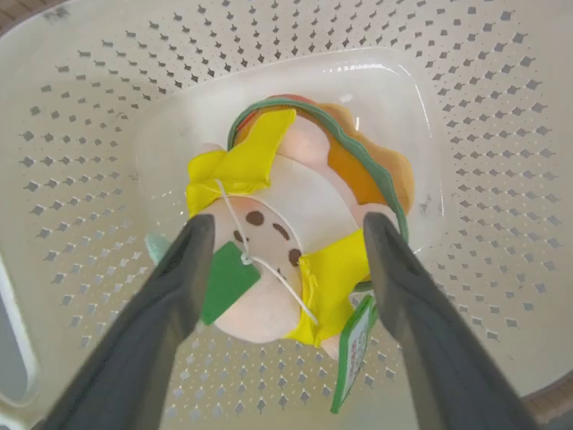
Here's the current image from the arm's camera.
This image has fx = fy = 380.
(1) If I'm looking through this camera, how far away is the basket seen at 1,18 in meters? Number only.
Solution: 0.151
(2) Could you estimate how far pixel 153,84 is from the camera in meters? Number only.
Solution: 0.267
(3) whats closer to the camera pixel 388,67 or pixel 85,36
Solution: pixel 85,36
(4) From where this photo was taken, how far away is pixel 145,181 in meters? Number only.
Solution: 0.295
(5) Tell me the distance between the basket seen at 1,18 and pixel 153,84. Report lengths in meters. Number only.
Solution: 0.119
